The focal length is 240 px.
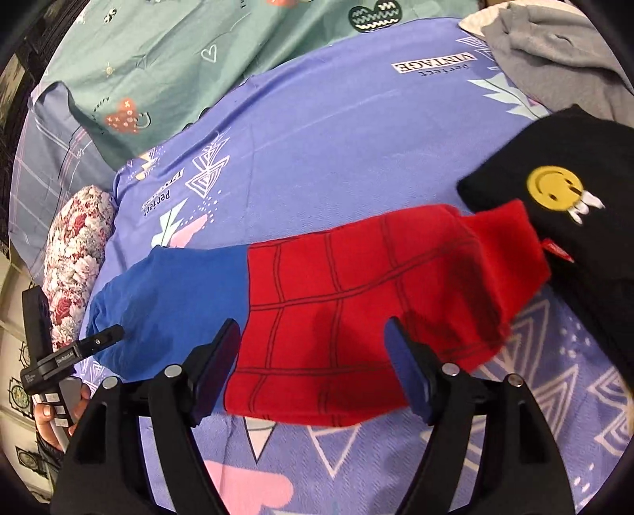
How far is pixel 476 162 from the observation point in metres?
0.182

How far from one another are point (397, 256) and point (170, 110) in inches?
28.66

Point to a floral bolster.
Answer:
(75,253)

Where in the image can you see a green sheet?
(158, 59)

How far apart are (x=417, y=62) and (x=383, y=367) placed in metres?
0.464

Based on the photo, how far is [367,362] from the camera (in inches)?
5.00

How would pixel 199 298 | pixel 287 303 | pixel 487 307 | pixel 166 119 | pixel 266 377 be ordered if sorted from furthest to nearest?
pixel 166 119 > pixel 199 298 > pixel 287 303 > pixel 266 377 > pixel 487 307

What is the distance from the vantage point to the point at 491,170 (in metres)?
0.133

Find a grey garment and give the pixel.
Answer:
(555,52)

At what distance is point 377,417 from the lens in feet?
0.383

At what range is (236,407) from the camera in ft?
0.468

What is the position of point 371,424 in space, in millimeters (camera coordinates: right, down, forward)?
(34, 96, 115)

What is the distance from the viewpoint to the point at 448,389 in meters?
0.062

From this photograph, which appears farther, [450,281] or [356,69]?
[356,69]

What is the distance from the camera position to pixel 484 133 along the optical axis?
0.635 feet

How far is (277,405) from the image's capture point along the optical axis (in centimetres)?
13.2

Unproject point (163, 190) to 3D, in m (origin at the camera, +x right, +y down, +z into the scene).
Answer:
(-0.320, -0.145, 0.432)

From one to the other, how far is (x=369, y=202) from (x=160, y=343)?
275 millimetres

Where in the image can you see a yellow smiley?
(574, 190)
